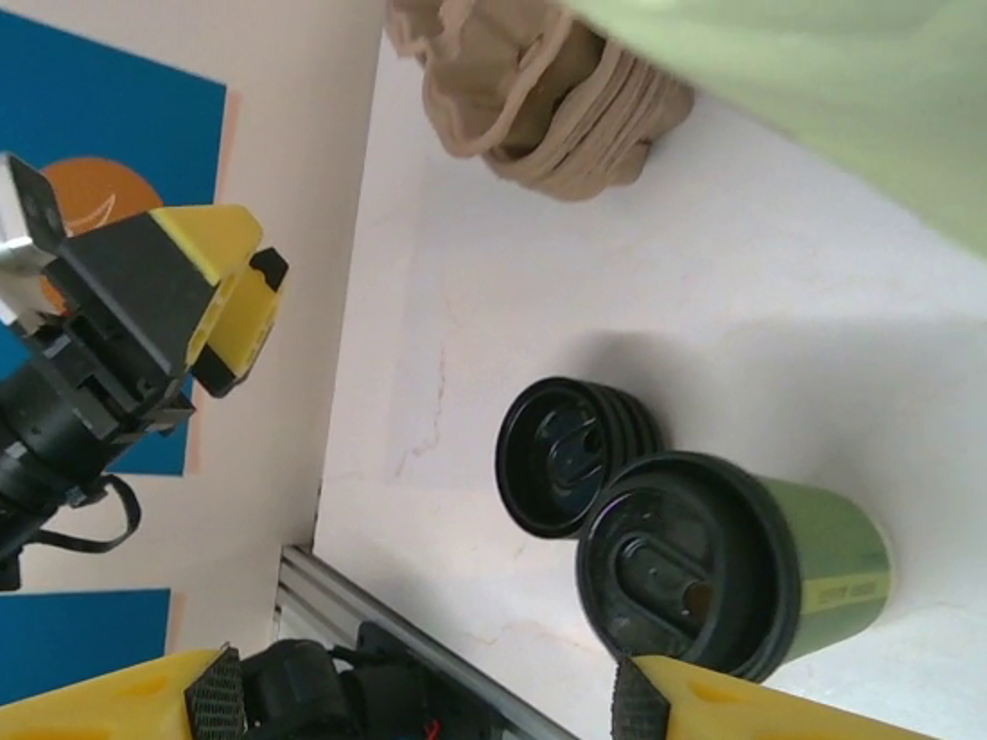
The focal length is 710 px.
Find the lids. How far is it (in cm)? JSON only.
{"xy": [566, 455], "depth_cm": 40.0}
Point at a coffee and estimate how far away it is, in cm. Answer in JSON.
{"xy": [727, 575], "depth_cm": 22.2}
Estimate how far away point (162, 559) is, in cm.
75.5
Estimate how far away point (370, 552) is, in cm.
66.1
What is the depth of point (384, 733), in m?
0.518
